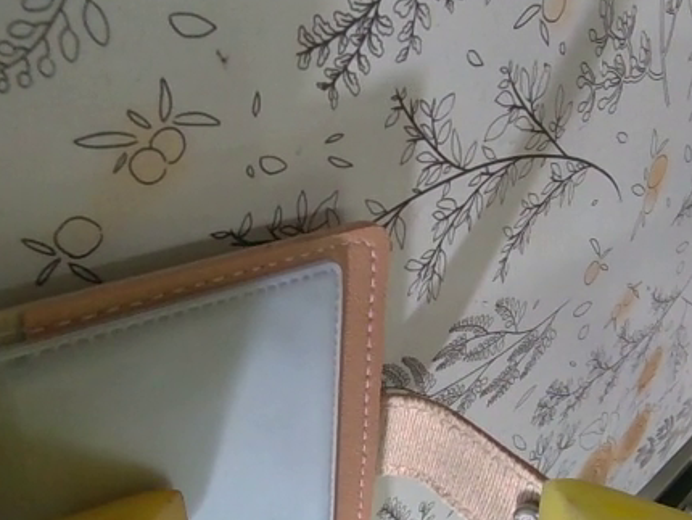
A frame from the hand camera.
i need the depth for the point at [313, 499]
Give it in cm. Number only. 11.2
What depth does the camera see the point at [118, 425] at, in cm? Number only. 8.1
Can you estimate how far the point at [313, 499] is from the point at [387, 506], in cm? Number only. 4.8
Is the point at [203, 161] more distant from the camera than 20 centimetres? No
